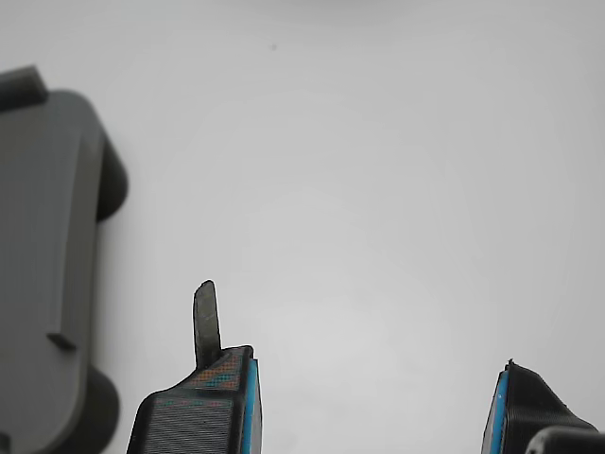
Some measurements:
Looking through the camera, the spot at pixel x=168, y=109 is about 0.336 m away.
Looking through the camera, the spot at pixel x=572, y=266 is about 0.293 m away.
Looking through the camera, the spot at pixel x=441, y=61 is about 0.344 m away.
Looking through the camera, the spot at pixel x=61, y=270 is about 0.232 m away.
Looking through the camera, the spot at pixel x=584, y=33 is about 0.354 m away.
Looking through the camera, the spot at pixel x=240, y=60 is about 0.348 m away.
